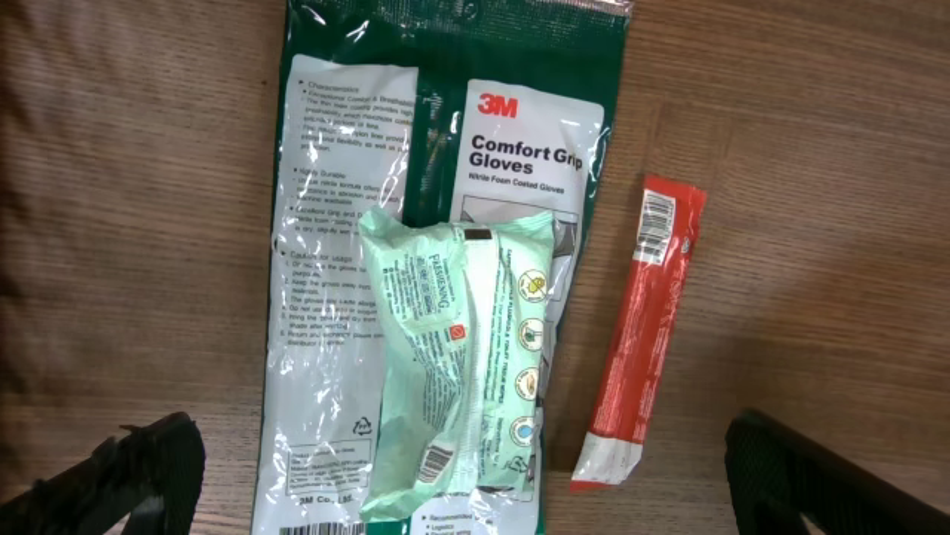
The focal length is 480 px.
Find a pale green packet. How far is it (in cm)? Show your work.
Pixel: (456, 272)
Edges: (456, 223), (456, 492)
Size in pixels = 492 − 223 = 269 px
True size ≈ 10.9 cm
Depth = focal length × true size ÷ size in pixels = 480 × 10.9 ÷ 269 = 19.4 cm
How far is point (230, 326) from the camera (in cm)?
21.1
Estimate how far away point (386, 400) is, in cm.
19.9
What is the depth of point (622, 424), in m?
0.223
